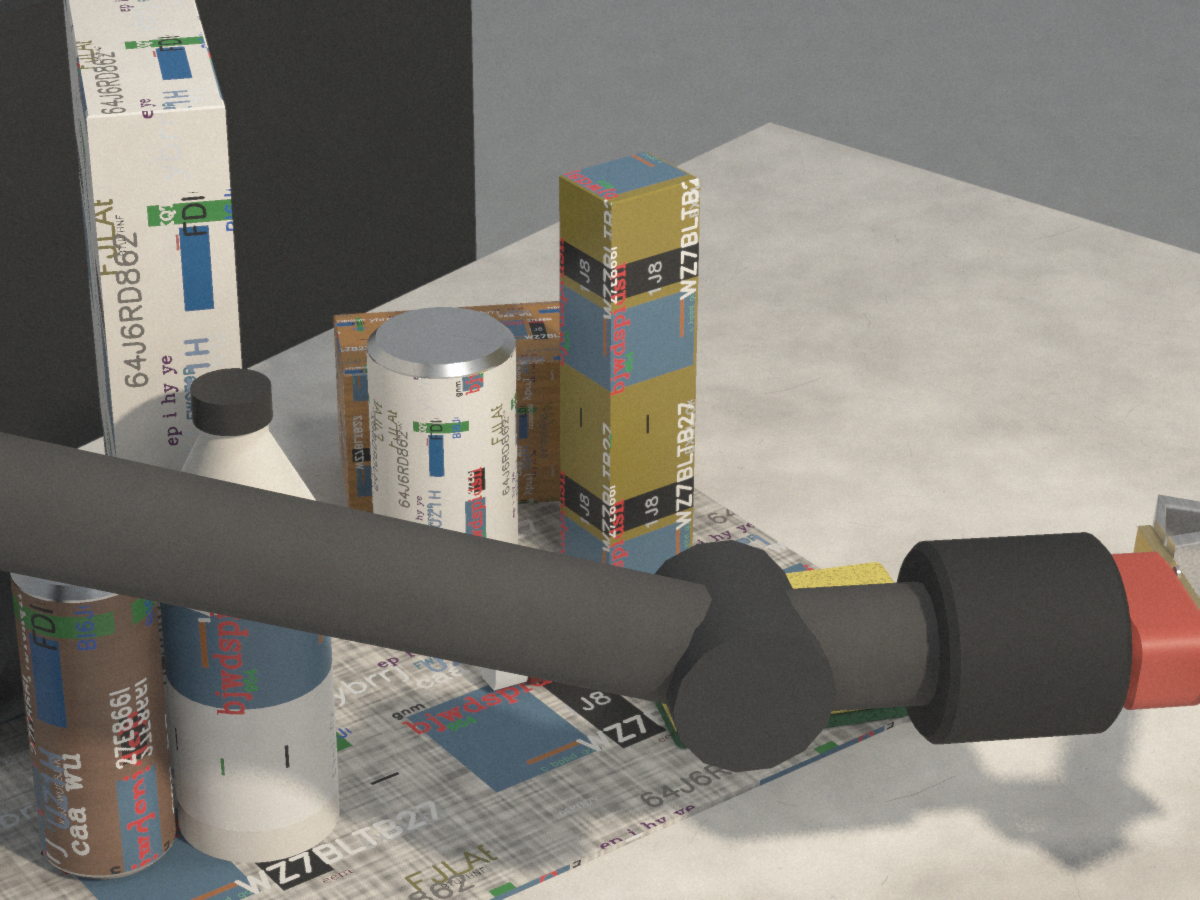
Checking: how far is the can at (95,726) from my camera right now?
about 3.5 ft
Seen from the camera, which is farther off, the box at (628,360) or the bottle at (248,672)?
the box
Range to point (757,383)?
about 4.9 ft
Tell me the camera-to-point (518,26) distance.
about 12.3 ft
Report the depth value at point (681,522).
about 4.3 ft
